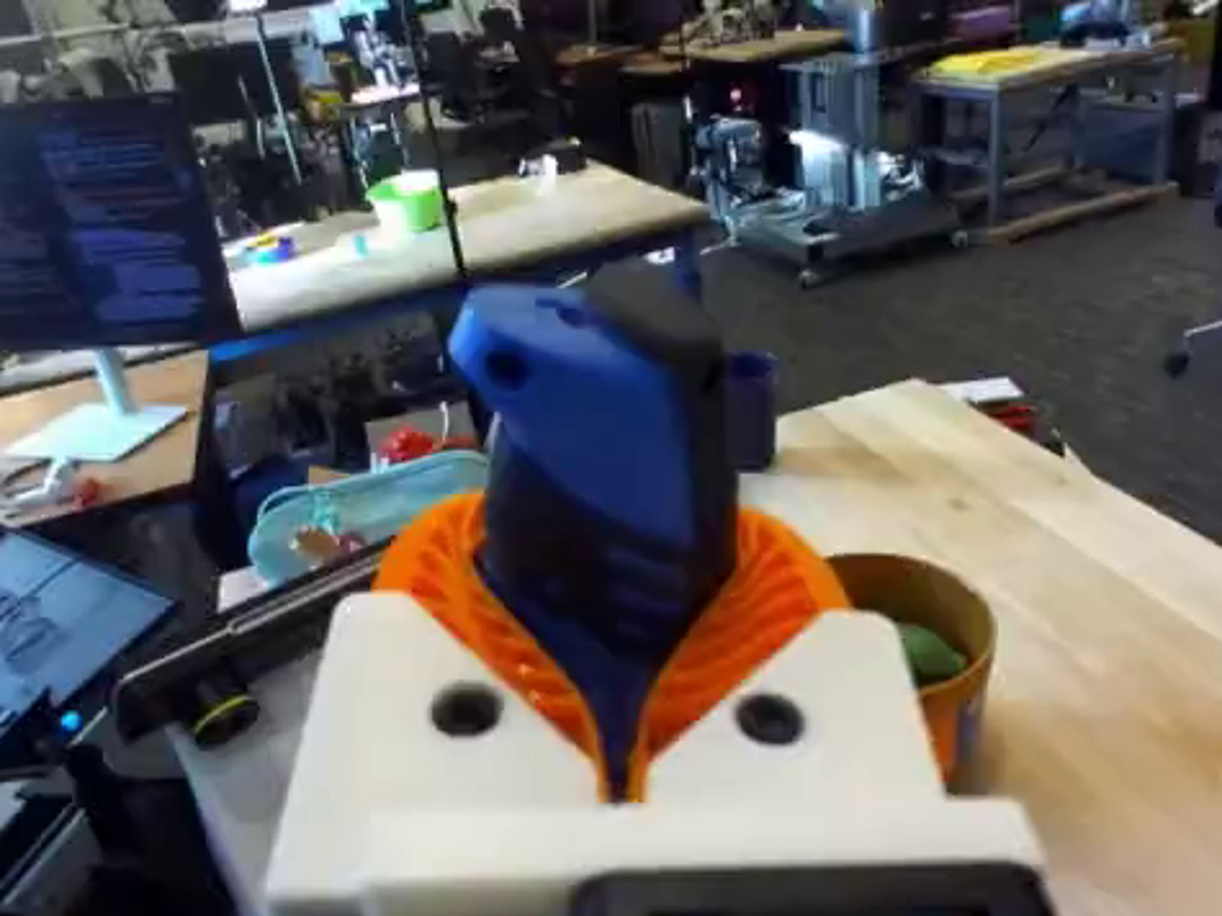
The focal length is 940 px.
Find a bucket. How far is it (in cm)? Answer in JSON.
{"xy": [407, 204], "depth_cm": 232.9}
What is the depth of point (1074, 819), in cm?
53.6
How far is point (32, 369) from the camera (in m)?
1.814
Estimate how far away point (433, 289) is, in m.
2.040
